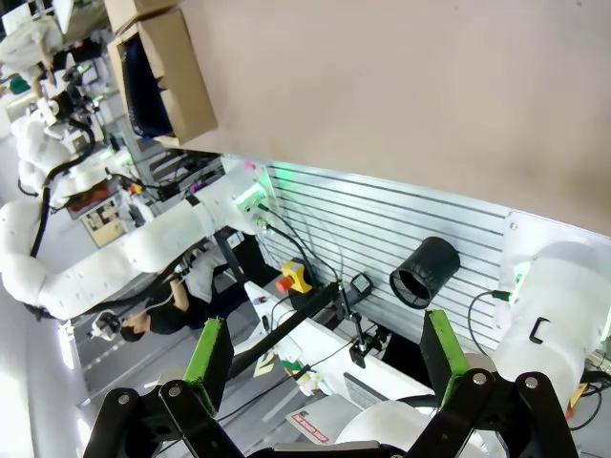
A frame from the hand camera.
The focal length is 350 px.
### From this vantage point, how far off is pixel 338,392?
106.0cm

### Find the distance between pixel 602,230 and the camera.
21.3cm

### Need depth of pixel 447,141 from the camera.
29.7cm

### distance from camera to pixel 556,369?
26.0cm

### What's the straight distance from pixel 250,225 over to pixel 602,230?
81.2cm

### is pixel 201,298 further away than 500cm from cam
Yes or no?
No

